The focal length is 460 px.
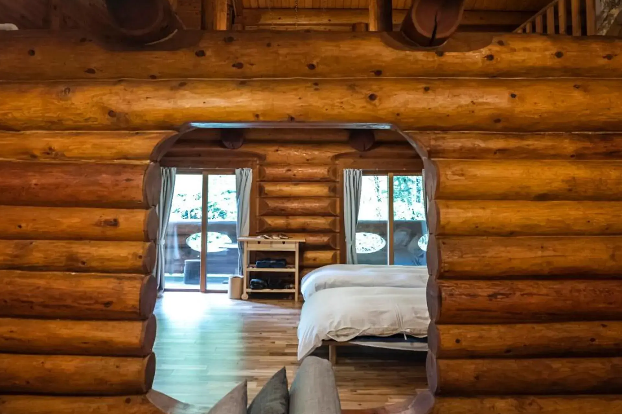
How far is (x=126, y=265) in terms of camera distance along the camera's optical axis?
3.49 metres

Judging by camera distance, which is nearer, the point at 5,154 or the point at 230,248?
the point at 5,154

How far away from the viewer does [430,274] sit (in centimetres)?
372

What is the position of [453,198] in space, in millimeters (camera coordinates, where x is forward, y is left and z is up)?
(3569, -1081, 78)

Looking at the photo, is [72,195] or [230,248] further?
[230,248]

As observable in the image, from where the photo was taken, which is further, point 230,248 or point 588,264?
point 230,248

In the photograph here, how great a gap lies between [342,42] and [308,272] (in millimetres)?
5138

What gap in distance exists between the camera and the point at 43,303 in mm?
3483

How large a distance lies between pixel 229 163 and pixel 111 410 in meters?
4.93

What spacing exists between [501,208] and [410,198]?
222 inches

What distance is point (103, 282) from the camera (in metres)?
3.48

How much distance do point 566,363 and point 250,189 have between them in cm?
569

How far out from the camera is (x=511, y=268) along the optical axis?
354 centimetres

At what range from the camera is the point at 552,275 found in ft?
11.8

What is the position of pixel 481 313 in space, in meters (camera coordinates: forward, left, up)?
(3.53, -1.25, -0.76)

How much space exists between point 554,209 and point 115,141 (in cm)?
338

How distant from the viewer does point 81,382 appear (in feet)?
11.6

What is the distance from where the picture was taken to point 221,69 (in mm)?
3471

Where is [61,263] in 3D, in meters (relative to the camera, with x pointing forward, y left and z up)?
(3.50, 1.88, -0.42)

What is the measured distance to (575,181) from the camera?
3538mm

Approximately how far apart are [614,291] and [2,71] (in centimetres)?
494
